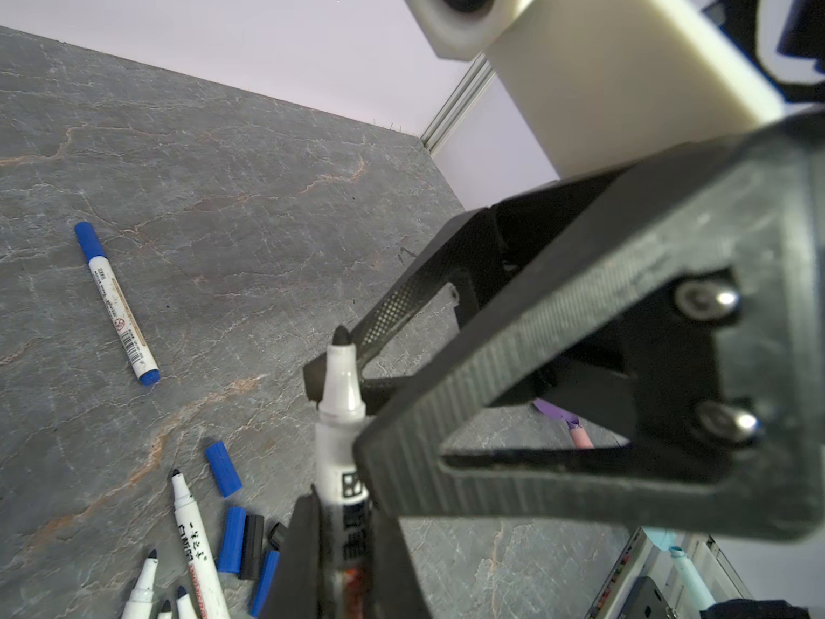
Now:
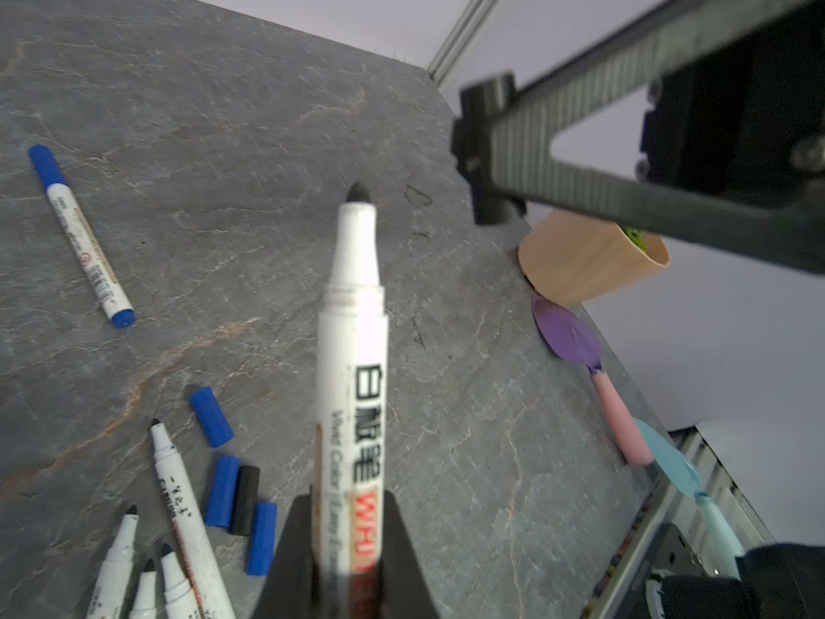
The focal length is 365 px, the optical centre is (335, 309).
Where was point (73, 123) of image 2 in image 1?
[111, 199]
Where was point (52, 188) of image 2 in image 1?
[93, 260]
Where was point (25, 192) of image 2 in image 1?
[69, 262]
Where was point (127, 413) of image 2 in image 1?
[150, 464]
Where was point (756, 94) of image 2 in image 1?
moved
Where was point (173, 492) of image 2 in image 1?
[192, 537]
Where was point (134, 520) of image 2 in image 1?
[155, 563]
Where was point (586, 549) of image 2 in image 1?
[564, 601]
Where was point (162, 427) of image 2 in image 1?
[181, 477]
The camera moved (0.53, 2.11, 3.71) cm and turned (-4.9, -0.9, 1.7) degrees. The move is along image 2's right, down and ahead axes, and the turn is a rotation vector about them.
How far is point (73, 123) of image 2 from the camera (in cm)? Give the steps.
Same point in image 1: (111, 199)
Lens distortion: small, but non-square pixels can throw off triangulation
Depth ≈ 28.5 cm
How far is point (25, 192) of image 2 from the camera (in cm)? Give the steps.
Same point in image 1: (69, 262)
Lens distortion: small
Corrected for the turn = (69, 262) rotated by (4.9, 0.9, -1.7) degrees = (72, 238)
Shift in x = 72 − 25 = 47 px
Pixels from centre = 72 − 335 = -263 px
Depth = (focal length × move right − pixels from centre × move ahead) ÷ shift = (365 × 0.53 − (-263) × 3.71) ÷ 47 = (193.45 − (-975.73)) ÷ 47 = 1169.18 ÷ 47 = 24.9 cm
